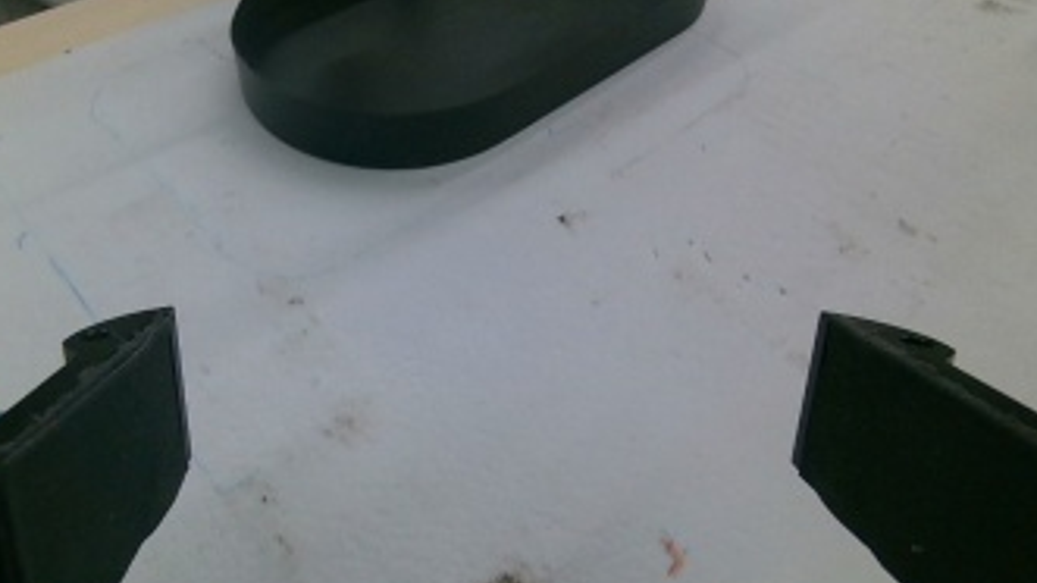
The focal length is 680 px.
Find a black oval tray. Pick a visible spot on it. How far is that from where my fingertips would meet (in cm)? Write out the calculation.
Where the fingertips would meet: at (481, 349), depth ≈ 11.4 cm
Black oval tray: at (415, 42), depth ≈ 36.0 cm
Forward = object depth − fingertip depth = 36.0 − 11.4 = 24.6 cm
Right of the fingertips ≈ -1.4 cm
Down from the fingertips ≈ -14.6 cm
Distance = √(forward² + right² + down²) = √(24.6² + (-1.4)² + (-14.6)²) = 28.6 cm
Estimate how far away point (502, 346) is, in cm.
24.5
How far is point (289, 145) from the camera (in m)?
0.309
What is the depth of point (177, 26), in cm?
37.0
